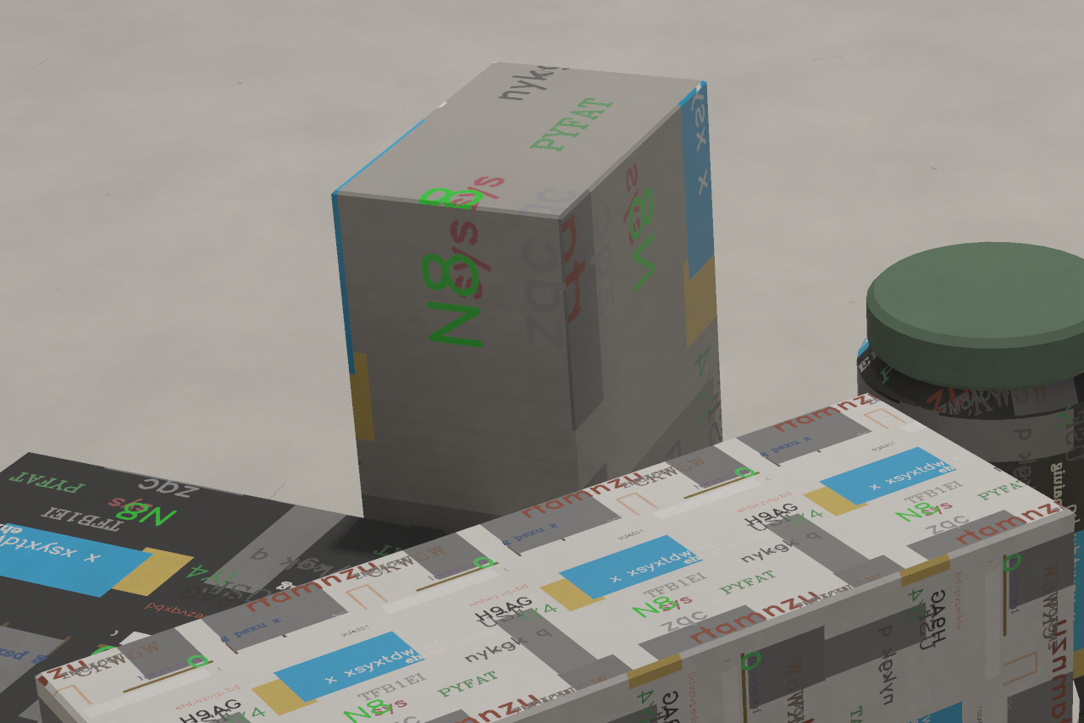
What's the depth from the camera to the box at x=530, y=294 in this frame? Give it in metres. 0.774 m
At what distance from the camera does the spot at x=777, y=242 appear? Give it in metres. 1.166 m
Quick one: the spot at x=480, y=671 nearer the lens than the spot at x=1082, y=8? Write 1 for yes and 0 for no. 1
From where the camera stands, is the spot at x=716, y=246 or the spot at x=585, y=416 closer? the spot at x=585, y=416
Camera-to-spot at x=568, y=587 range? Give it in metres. 0.513 m
